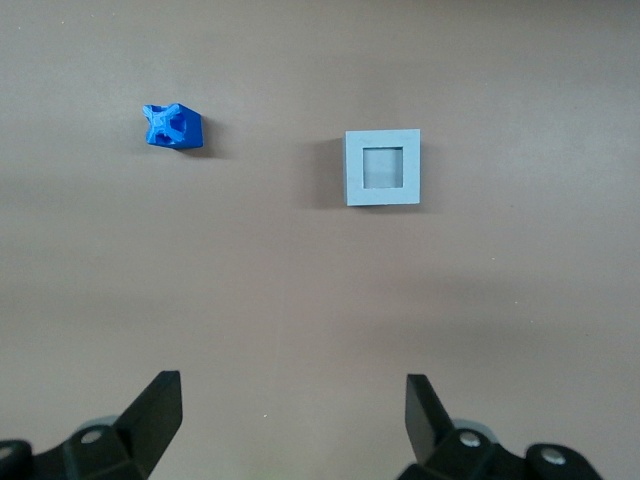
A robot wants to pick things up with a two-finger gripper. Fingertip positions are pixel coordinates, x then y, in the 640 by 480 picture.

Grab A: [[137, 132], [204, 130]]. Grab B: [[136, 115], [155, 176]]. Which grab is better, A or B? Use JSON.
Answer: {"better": "A", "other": "slips"}

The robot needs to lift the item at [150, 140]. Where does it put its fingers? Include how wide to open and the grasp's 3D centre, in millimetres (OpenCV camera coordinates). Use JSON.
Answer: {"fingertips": [[163, 100], [175, 151]], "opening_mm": 63, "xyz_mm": [-192, -142, 476]}

